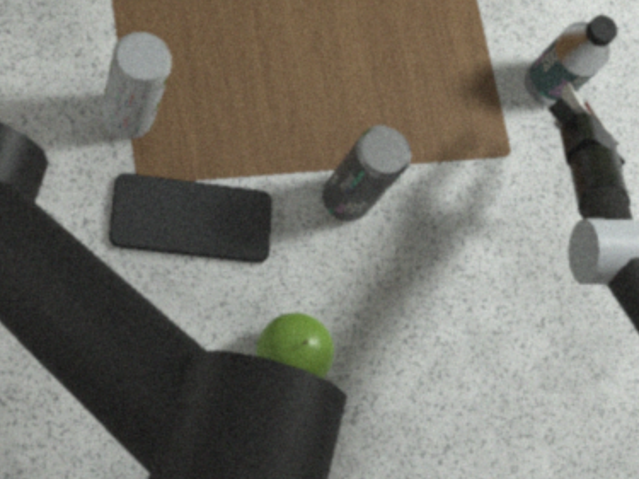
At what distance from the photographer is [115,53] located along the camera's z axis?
3.455ft

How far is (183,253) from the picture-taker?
1145 millimetres

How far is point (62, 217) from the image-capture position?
44.56 inches

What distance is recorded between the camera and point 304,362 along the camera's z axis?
1.08m

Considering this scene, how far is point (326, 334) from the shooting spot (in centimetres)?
110.2

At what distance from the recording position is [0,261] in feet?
2.47

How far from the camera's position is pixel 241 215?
1.17 m

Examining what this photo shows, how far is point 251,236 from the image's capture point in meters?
1.17

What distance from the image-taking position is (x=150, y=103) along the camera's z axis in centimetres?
109.7
